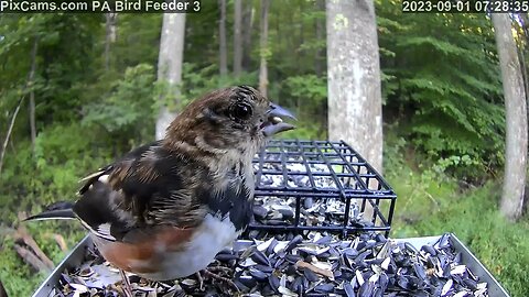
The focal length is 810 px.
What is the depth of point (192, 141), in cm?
44.5
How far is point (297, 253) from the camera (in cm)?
48.1
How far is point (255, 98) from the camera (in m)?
0.455
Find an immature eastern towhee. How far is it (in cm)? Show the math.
Position in the image: (179, 187)
Edges: (104, 255), (278, 106)
Span in pixels = sqrt((278 - 104)^2 + (255 - 106)^2) = 229 px
Actual span ≈ 12.5 cm
Depth = focal length * actual span / span in pixels = 810 * 12.5 / 229 = 44.2 cm
